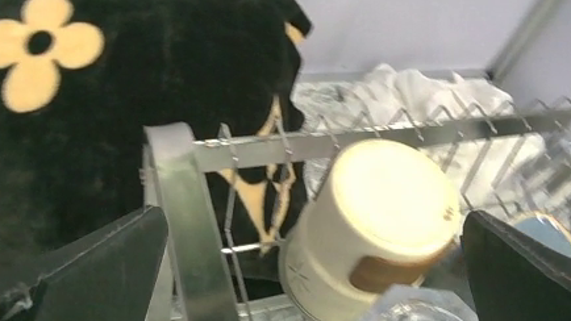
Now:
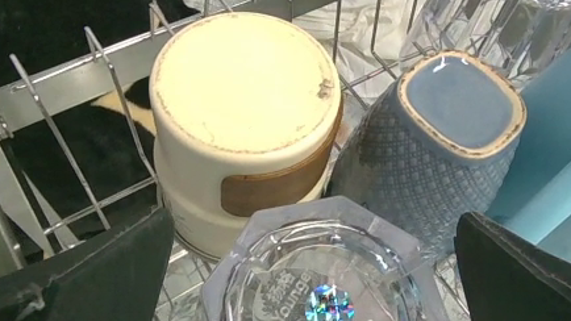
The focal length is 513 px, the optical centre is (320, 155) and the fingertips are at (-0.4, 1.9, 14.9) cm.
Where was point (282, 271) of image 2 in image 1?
out of view
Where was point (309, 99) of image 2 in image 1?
[436, 218]
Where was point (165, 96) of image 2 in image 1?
[339, 186]
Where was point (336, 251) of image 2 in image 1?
out of view
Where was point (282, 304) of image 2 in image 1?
out of view
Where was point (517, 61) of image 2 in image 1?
out of view
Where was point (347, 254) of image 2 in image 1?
out of view
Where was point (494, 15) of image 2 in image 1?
out of view
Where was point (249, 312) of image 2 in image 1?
out of view
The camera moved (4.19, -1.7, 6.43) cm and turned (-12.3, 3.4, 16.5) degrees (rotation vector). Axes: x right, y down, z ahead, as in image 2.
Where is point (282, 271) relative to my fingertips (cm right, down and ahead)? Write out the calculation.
Same point in image 1: out of view, so can't triangulate
Depth by eye: about 13.9 cm
Right of the camera = (x - centre x) * depth / focal length = (282 - 320) * 13.9 / 513 = -1.0 cm
Down from the camera = (y - centre y) * depth / focal length = (271 - 155) * 13.9 / 513 = 3.1 cm
Offset = (right, down, depth) - fingertips = (-1.0, 3.1, 13.9) - (-0.4, 1.9, 14.9) = (-0.6, 1.2, -1.0) cm
Between the fingers? yes
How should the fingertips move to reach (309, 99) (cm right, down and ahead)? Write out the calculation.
Same point in image 1: (436, 218)
Lens distortion: small
Corrected for the turn = (436, 218) rotated by (12.3, -3.4, -16.5) degrees = (402, 78)
Shift in x = 402 - 309 = 93 px
Pixels from centre = 402 - 320 = 82 px
Depth = (focal length * move right - pixels from centre * move ahead) / shift = (513 * 4.19 - 82 * 6.43) / 93 = (2149.47 - 527.26) / 93 = 1622.21 / 93 = 17.4 cm
Right of the camera = (x - centre x) * depth / focal length = (309 - 320) * 17.4 / 513 = -0.4 cm
Down from the camera = (y - centre y) * depth / focal length = (99 - 155) * 17.4 / 513 = -1.9 cm
Offset = (right, down, depth) - fingertips = (-0.4, -1.9, 17.4) - (-0.4, 1.9, 14.9) = (0.0, -3.8, 2.5) cm
Between the fingers? no
